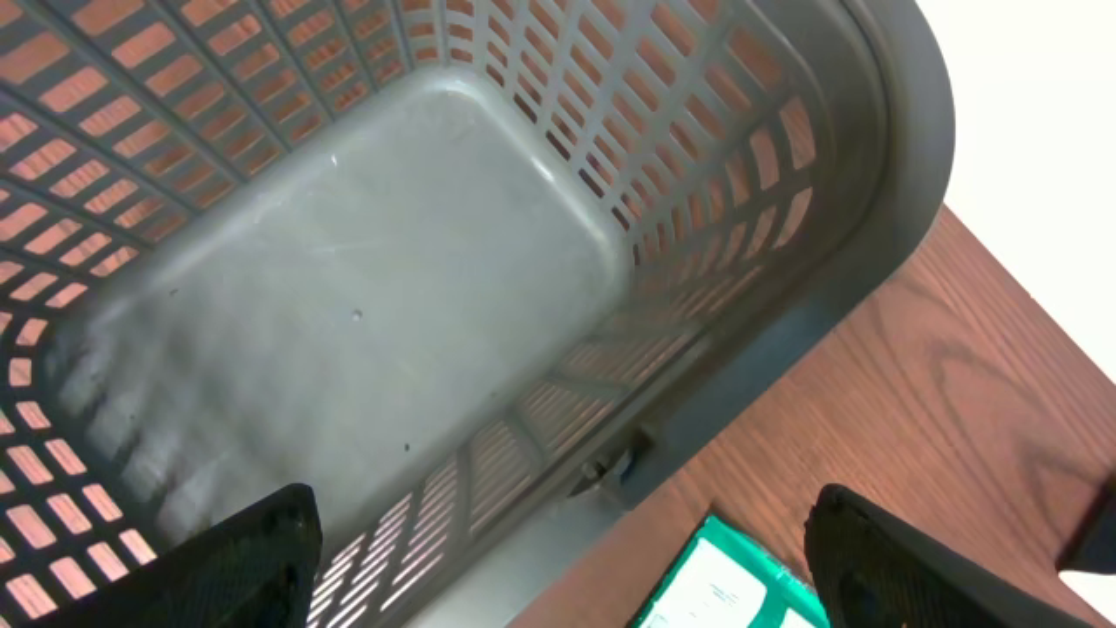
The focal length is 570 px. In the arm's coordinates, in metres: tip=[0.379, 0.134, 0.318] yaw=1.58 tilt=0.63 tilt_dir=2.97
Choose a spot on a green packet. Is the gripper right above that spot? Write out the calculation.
Green packet: at (726, 587)
Spot straight below the gripper: (501, 433)
Offset right in the picture: about 0.163 m
Offset up in the picture: about -0.110 m
Picture right, in the arm's axes = (cos(yaw), sin(yaw)) = (cos(1.58), sin(1.58)) = (-0.009, 1.000)
Picture up, in the arm's axes = (-sin(yaw), cos(yaw)) = (-1.000, -0.009)
Move = offset right * picture right + offset up * picture up = 0.163 * (-0.009, 1.000) + (-0.110) * (-1.000, -0.009) = (0.109, 0.164) m
New position = tip + move = (0.379, 0.134) + (0.109, 0.164) = (0.488, 0.298) m
Distance to move = sqrt(0.109^2 + 0.164^2) = 0.197 m
Lined up (within 0.02 m)? 0.197 >= 0.02, so no
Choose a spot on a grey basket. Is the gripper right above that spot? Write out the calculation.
Grey basket: at (396, 323)
Spot straight below the gripper: (501, 433)
Offset right in the picture: about -0.077 m
Offset up in the picture: about 0.078 m
Picture right, in the arm's axes = (cos(yaw), sin(yaw)) = (cos(1.58), sin(1.58)) = (-0.009, 1.000)
Picture up, in the arm's axes = (-sin(yaw), cos(yaw)) = (-1.000, -0.009)
Move = offset right * picture right + offset up * picture up = -0.077 * (-0.009, 1.000) + 0.078 * (-1.000, -0.009) = (-0.077, -0.078) m
New position = tip + move = (0.379, 0.134) + (-0.077, -0.078) = (0.302, 0.056) m
Distance to move = sqrt((-0.077)^2 + (-0.078)^2) = 0.110 m
Lined up (within 0.02 m)? 0.110 >= 0.02, so no
